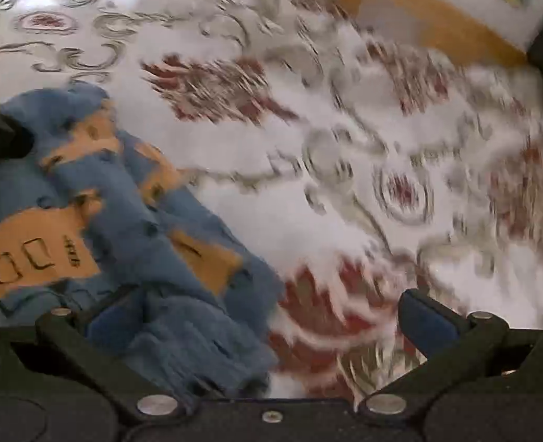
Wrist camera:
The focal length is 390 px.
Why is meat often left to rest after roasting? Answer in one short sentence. Resting helps the meat keep its juices when it is cut.
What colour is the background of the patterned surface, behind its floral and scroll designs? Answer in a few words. white or cream
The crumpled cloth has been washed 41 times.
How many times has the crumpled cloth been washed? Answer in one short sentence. The crumpled cloth has been washed 41 times.
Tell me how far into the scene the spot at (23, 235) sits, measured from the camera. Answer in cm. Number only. 14
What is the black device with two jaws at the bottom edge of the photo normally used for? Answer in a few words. gripping and picking things up
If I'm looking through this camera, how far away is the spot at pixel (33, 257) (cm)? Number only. 13
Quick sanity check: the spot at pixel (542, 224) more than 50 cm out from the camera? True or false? False.
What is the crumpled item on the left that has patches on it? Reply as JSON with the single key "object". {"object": "piece of fabric or clothing"}
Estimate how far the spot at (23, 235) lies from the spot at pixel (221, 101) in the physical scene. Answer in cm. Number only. 23
